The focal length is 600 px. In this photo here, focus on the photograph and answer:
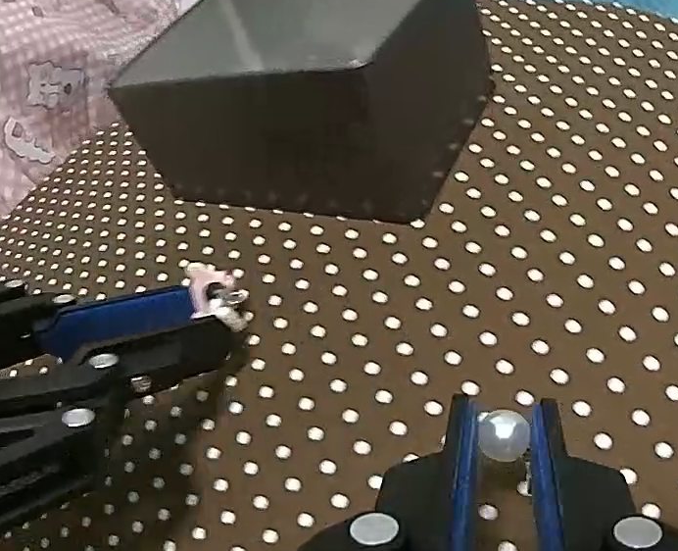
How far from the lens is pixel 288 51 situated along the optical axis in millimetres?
198

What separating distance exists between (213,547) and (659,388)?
138 mm

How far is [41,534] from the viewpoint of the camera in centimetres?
19.6

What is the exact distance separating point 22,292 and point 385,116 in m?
0.15

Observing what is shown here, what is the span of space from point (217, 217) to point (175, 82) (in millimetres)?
70

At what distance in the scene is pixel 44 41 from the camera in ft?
2.73

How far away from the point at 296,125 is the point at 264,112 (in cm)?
1.3

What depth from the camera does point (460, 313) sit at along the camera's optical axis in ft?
0.62

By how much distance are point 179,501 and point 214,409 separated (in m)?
0.03

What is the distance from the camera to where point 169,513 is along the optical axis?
0.18 metres

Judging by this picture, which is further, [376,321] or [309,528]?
[376,321]

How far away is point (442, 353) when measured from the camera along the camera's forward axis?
18.2 centimetres

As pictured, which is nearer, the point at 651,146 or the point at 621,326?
the point at 621,326

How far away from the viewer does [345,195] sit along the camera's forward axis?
22.7 cm

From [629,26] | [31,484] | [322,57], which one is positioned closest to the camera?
[31,484]

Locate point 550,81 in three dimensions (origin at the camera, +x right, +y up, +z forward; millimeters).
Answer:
(92, 88, 249)

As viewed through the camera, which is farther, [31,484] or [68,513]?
[68,513]

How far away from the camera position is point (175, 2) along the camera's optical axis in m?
1.12

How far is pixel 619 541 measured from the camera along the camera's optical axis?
0.06m

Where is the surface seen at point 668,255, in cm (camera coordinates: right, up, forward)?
(10.3, 0.6, 17.0)

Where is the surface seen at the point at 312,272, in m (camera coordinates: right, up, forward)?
(-0.010, 0.001, 0.226)

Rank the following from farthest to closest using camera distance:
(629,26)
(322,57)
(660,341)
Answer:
(629,26)
(322,57)
(660,341)

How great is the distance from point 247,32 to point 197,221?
90mm
